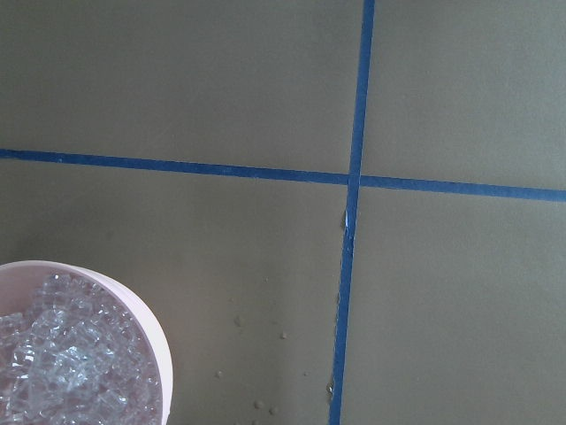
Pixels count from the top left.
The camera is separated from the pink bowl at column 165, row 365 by 313 mm.
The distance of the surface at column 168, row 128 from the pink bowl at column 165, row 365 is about 219 mm.
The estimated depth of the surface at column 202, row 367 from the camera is 389 mm.
